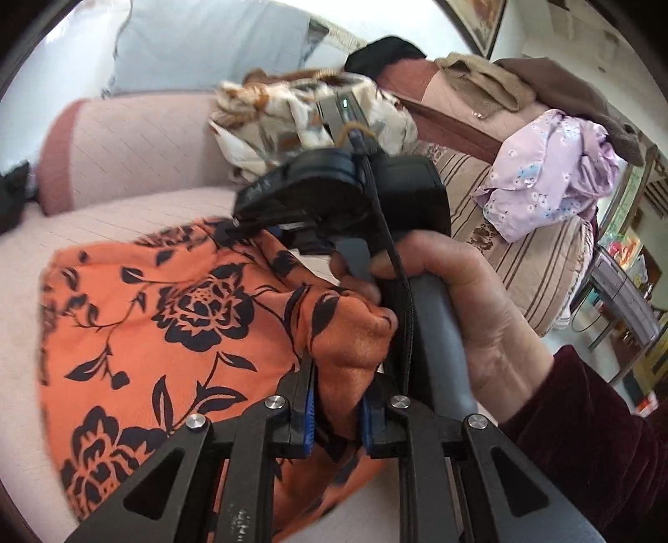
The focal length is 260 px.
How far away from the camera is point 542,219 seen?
364 mm

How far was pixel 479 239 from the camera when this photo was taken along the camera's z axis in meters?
0.496

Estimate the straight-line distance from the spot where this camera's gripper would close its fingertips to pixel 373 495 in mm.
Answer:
124

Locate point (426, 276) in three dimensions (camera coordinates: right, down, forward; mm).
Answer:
(45, -5, 119)

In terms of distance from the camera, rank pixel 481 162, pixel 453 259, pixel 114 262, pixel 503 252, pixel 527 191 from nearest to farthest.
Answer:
pixel 453 259
pixel 114 262
pixel 527 191
pixel 503 252
pixel 481 162

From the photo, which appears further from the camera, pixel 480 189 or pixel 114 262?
pixel 480 189

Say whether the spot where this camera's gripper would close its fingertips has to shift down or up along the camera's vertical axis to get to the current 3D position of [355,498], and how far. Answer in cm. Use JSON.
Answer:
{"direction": "down", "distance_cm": 11.8}

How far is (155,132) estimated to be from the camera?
1.172 feet

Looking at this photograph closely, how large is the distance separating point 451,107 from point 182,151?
0.745 meters

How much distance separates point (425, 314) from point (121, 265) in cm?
24.9

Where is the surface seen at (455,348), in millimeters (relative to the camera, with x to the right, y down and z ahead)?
(55, 28, 104)

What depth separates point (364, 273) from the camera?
131 millimetres

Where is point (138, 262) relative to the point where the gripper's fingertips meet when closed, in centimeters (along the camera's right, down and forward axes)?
(-17.9, -5.7, 5.5)

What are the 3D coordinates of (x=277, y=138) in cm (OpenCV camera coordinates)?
(-11.5, -30.5, 45.6)

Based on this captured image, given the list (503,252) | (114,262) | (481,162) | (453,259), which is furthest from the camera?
(481,162)

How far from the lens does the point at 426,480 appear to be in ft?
0.149

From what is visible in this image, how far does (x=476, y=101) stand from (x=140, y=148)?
87.3 cm

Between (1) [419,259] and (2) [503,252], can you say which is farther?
(2) [503,252]

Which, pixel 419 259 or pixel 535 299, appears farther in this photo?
pixel 535 299

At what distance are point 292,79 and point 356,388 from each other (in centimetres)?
64.7

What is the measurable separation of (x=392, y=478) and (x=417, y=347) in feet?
0.430

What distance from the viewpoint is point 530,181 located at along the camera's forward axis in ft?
1.200

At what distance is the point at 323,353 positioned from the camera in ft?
0.291

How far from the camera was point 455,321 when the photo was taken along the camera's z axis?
0.112 meters

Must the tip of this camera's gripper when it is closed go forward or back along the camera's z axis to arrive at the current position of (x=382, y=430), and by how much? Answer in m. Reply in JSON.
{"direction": "back", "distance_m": 0.059}

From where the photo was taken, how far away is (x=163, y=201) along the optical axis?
37.1cm

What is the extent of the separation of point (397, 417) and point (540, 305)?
0.526m
